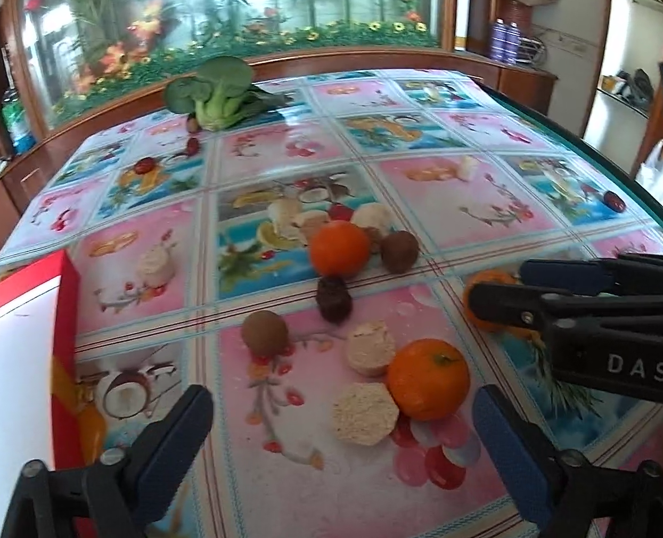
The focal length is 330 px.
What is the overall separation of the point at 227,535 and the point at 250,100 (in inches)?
17.93

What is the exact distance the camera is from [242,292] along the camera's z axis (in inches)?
7.53

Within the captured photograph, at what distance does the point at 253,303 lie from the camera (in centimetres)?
18.6

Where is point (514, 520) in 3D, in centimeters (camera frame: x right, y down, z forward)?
(7.6, 10.3, 9.0)

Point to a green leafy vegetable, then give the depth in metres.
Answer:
(218, 94), 0.369 metres

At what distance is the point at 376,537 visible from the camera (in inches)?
3.72

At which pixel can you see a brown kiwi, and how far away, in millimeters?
[400, 251], 182 millimeters

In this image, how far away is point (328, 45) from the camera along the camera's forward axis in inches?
43.78

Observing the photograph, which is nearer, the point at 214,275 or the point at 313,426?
the point at 313,426

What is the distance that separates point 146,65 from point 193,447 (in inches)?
55.14

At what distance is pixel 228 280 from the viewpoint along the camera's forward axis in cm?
20.0

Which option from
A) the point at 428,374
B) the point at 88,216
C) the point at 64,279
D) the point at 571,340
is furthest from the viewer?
the point at 88,216

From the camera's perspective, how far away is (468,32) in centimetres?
122.7

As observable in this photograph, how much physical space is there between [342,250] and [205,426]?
0.114 meters

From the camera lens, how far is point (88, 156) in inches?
16.49

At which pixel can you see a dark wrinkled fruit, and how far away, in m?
(333,297), 0.167 m

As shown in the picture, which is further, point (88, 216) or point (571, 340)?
point (88, 216)

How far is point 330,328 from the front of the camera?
0.559 feet

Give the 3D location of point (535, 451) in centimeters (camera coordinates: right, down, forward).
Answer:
(5.3, 4.6, 6.2)

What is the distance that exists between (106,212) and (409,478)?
1.138 ft
